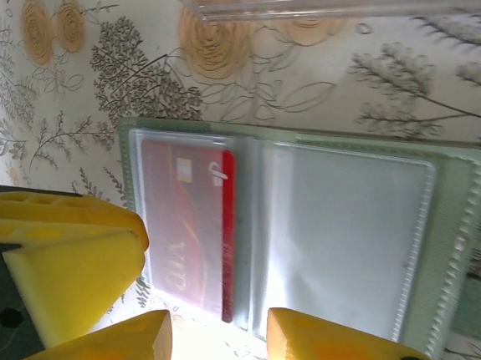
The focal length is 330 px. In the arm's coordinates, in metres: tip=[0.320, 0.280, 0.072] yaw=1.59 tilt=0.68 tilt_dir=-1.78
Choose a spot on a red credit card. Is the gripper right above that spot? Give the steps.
Red credit card: at (188, 180)
Where the gripper would land: (298, 257)
Gap right in the picture: about -0.050 m
Gap up in the picture: about 0.027 m
Picture right, in the arm's axes = (cos(yaw), sin(yaw)) = (cos(1.59), sin(1.59)) = (-0.019, 1.000)
Picture up, in the arm's axes = (-sin(yaw), cos(yaw)) = (-1.000, -0.019)
Move = gap right * picture right + gap up * picture up = -0.050 * (-0.019, 1.000) + 0.027 * (-1.000, -0.019) = (-0.026, -0.051) m
Goal = tip + move = (0.320, 0.280) + (-0.026, -0.051) = (0.294, 0.229) m
Length of the move = sqrt((-0.026)^2 + (-0.051)^2) = 0.057 m
Lined up (within 0.02 m)? 0.057 >= 0.02, so no
